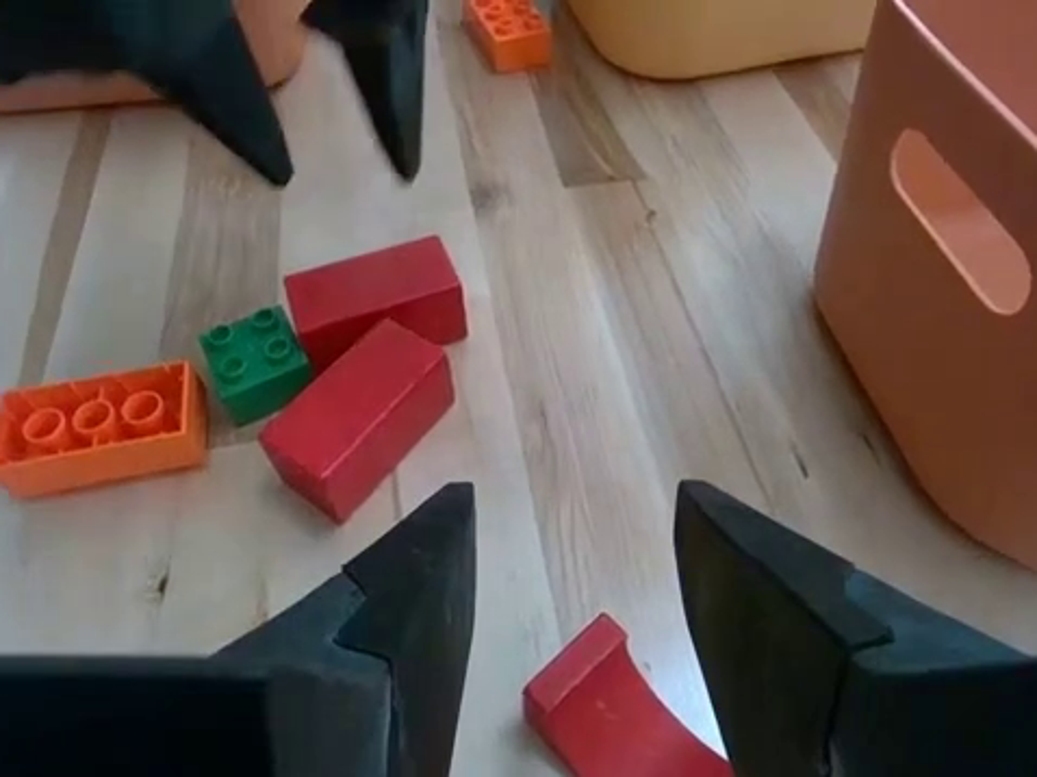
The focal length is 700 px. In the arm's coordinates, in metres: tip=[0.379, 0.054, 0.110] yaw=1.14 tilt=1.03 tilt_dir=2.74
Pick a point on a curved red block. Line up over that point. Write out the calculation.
Curved red block: at (617, 736)
Going straight down, the gripper lands at: (559, 677)
Error right in the image: about 0.014 m
Error up in the image: about -0.010 m
Image right, in the arm's axes = (cos(yaw), sin(yaw)) = (cos(1.14), sin(1.14)) = (0.418, 0.909)
Image up, in the arm's axes = (-sin(yaw), cos(yaw)) = (-0.909, 0.418)
Move = error right * image right + error up * image up = 0.014 * (0.418, 0.909) + (-0.010) * (-0.909, 0.418) = (0.015, 0.009) m
Target = tip + move = (0.379, 0.054) + (0.015, 0.009) = (0.394, 0.063) m
Length of the move = sqrt(0.015^2 + 0.009^2) = 0.017 m
Lined up to begin with (within 0.02 m)? 0.017 < 0.02, so yes
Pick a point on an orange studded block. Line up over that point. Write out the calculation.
Orange studded block: at (100, 430)
Going straight down, the gripper lands at: (559, 677)
Error right in the image: about -0.147 m
Error up in the image: about 0.079 m
Image right, in the arm's axes = (cos(yaw), sin(yaw)) = (cos(1.14), sin(1.14)) = (0.418, 0.909)
Image up, in the arm's axes = (-sin(yaw), cos(yaw)) = (-0.909, 0.418)
Move = error right * image right + error up * image up = -0.147 * (0.418, 0.909) + 0.079 * (-0.909, 0.418) = (-0.133, -0.101) m
Target = tip + move = (0.379, 0.054) + (-0.133, -0.101) = (0.246, -0.047) m
Length of the move = sqrt((-0.133)^2 + (-0.101)^2) = 0.167 m
Lined up to begin with (within 0.02 m)? 0.167 >= 0.02, so no
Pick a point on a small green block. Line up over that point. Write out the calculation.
Small green block: at (261, 370)
Going straight down, the gripper lands at: (559, 677)
Error right in the image: about -0.100 m
Error up in the image: about 0.106 m
Image right, in the arm's axes = (cos(yaw), sin(yaw)) = (cos(1.14), sin(1.14)) = (0.418, 0.909)
Image up, in the arm's axes = (-sin(yaw), cos(yaw)) = (-0.909, 0.418)
Move = error right * image right + error up * image up = -0.100 * (0.418, 0.909) + 0.106 * (-0.909, 0.418) = (-0.138, -0.047) m
Target = tip + move = (0.379, 0.054) + (-0.138, -0.047) = (0.241, 0.007) m
Length of the move = sqrt((-0.138)^2 + (-0.047)^2) = 0.146 m
Lined up to begin with (within 0.02 m)? 0.146 >= 0.02, so no
